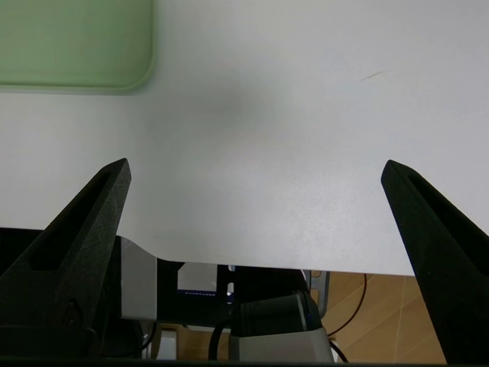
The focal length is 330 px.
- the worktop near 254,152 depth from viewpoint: 31.8 cm
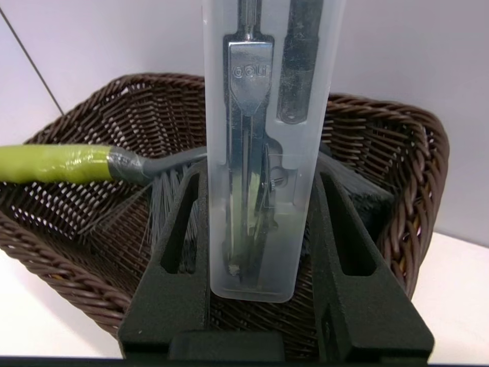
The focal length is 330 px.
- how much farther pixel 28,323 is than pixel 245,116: 16.4 cm
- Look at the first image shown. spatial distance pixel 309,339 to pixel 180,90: 25.2 cm
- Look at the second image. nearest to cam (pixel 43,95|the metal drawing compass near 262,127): the metal drawing compass near 262,127
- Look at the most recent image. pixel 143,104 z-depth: 33.4 cm
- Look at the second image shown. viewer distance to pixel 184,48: 28.6 cm
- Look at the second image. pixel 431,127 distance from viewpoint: 19.9 cm
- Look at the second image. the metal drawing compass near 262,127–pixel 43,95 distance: 50.1 cm
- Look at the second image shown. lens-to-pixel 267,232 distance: 11.8 cm
